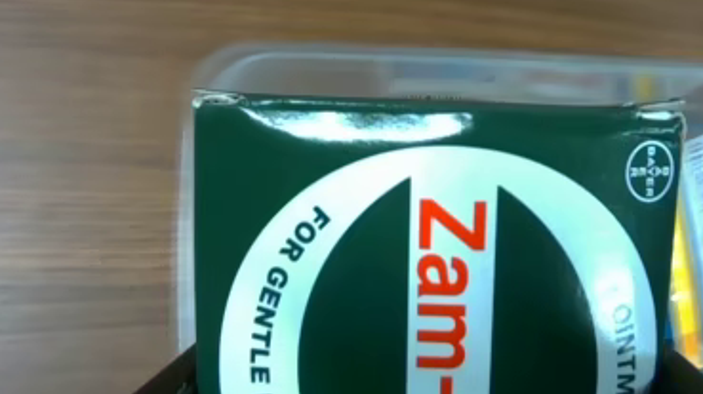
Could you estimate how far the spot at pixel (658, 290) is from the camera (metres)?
0.071 metres or so.
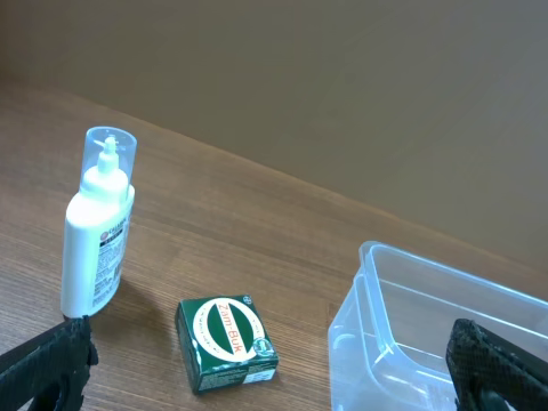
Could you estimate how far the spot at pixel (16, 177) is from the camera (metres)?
0.382 metres or so.
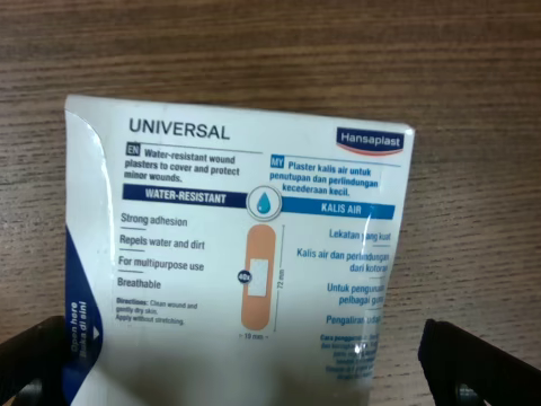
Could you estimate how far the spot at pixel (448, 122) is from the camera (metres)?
0.130 metres or so.
